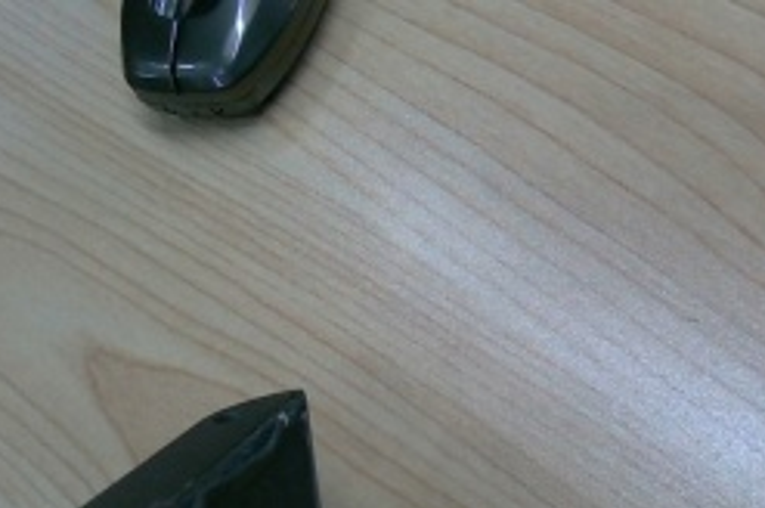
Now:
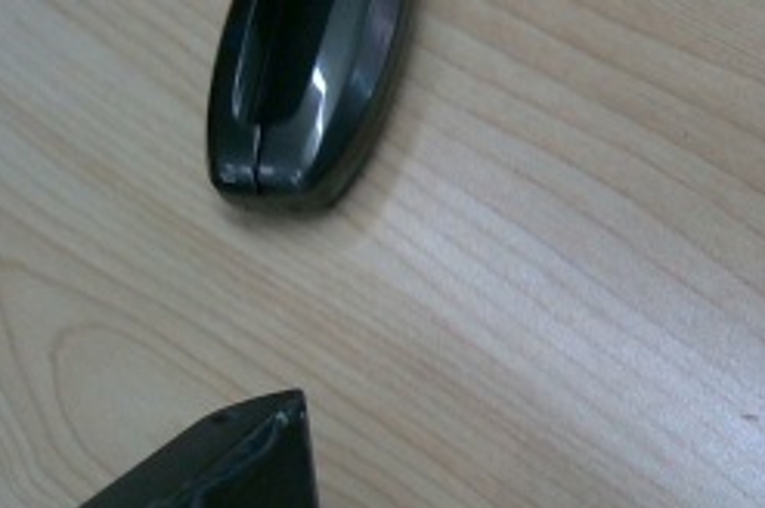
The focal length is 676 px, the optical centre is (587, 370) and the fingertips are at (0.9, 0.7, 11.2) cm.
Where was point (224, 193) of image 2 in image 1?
[141, 93]
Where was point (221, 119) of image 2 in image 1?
[135, 12]
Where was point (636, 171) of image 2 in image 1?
[578, 78]
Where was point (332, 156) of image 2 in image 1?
[257, 54]
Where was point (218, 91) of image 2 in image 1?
out of view
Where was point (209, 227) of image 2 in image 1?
[126, 134]
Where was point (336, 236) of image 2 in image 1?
[262, 143]
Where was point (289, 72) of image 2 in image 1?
out of view
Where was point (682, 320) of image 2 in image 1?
[629, 227]
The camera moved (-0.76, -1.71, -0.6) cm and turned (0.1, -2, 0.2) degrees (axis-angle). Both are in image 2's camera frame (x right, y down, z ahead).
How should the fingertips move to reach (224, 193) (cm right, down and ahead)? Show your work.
Match in image 1: (141, 93)
Lens distortion: small
Corrected for the turn = (141, 93) rotated by (-0.1, 2, -0.2) degrees = (173, 102)
Shift in y = 102 - 193 = -91 px
Pixels from centre = 102 - 370 = -268 px
Depth = (focal length × move down - pixels from centre × move ahead) / shift = (676 × (-1.71) - (-268) × (-0.6)) / (-91) = (-1155.96 - 160.8) / (-91) = -1316.76 / (-91) = 14.5 cm
Right of the camera = (x - centre x) × depth / focal length = (224 - 587) × 14.5 / 676 = -7.8 cm
Down from the camera = (y - centre y) × depth / focal length = (193 - 370) × 14.5 / 676 = -3.8 cm
Offset = (right, down, depth) - fingertips = (-7.8, -3.8, 14.5) - (0.9, 0.7, 11.2) = (-8.7, -4.5, 3.3) cm
Between the fingers? no
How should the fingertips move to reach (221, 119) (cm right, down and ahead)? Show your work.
Match in image 1: (135, 12)
Lens distortion: small
Corrected for the turn = (135, 12) rotated by (-0.1, 2, -0.2) degrees = (168, 23)
Shift in y = 23 - 119 = -96 px
Pixels from centre = 23 - 370 = -347 px
Depth = (focal length × move down - pixels from centre × move ahead) / shift = (676 × (-1.71) - (-347) × (-0.6)) / (-96) = (-1155.96 - 208.2) / (-96) = -1364.16 / (-96) = 14.2 cm
Right of the camera = (x - centre x) × depth / focal length = (221 - 587) × 14.2 / 676 = -7.7 cm
Down from the camera = (y - centre y) × depth / focal length = (119 - 370) × 14.2 / 676 = -5.3 cm
Offset = (right, down, depth) - fingertips = (-7.7, -5.3, 14.2) - (0.9, 0.7, 11.2) = (-8.6, -6.0, 3.0) cm
Between the fingers? no
